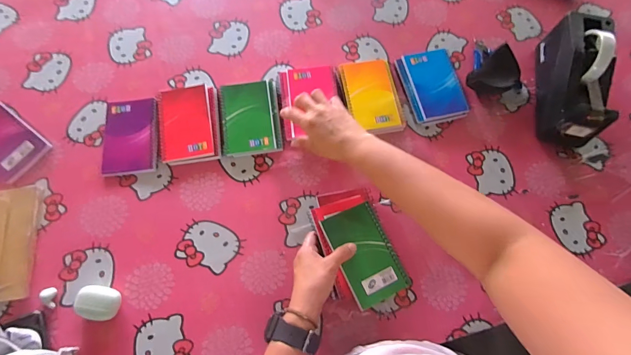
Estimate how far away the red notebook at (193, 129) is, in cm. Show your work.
Edge pixels: (189, 86), (189, 163)
True size ≈ 12.8 cm
Apparent size = 163 − 86 = 77 px
Focal length ≈ 340 px
Depth = focal length × true size / apparent size = 340 × 12.8 / 77 = 56.5 cm
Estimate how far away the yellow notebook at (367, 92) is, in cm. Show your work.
Edge pixels: (362, 61), (381, 133)
True size ≈ 12.9 cm
Apparent size = √((381 − 362)² + (133 − 61)²) = 74 px
Depth = focal length × true size / apparent size = 340 × 12.9 / 74 = 59.3 cm
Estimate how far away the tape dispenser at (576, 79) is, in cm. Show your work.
Edge pixels: (576, 11), (576, 147)
True size ≈ 22.4 cm
Apparent size = 147 − 11 = 136 px
Depth = focal length × true size / apparent size = 340 × 22.4 / 136 = 56.0 cm
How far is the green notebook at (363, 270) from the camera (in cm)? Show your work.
Edge pixels: (337, 201), (387, 299)
True size ≈ 15.6 cm
Apparent size = √((387 − 337)² + (299 − 201)²) = 110 px
Depth = focal length × true size / apparent size = 340 × 15.6 / 110 = 48.2 cm
